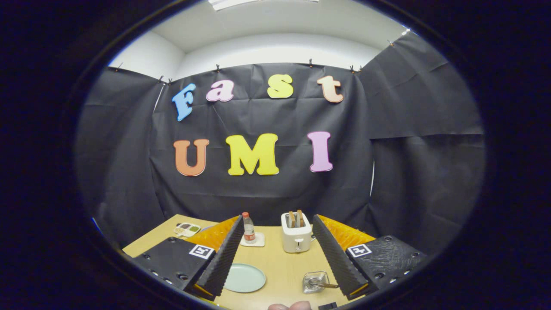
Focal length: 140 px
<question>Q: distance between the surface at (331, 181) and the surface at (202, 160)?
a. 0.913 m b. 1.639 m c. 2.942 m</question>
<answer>a. 0.913 m</answer>
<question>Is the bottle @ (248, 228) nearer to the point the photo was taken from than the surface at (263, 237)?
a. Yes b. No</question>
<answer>a. Yes</answer>
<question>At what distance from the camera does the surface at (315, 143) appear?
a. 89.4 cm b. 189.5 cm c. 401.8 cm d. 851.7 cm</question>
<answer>a. 89.4 cm</answer>
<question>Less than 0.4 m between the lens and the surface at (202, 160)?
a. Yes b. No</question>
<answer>b. No</answer>
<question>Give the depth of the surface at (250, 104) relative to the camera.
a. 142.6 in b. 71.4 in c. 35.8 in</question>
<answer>c. 35.8 in</answer>
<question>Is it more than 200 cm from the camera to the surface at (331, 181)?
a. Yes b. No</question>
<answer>b. No</answer>
